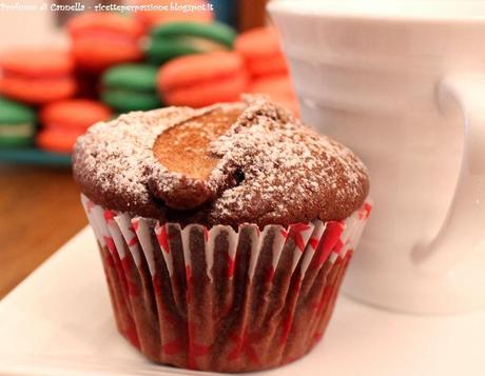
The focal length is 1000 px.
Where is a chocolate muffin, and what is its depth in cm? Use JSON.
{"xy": [220, 231], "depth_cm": 22.6}
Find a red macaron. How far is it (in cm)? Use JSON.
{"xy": [202, 79], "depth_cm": 45.4}
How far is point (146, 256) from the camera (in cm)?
23.7
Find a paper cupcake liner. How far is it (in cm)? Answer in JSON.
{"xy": [222, 287], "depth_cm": 23.6}
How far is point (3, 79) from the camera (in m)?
0.48
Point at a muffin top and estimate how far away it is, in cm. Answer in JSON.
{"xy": [218, 165], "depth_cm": 23.0}
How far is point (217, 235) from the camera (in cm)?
22.7
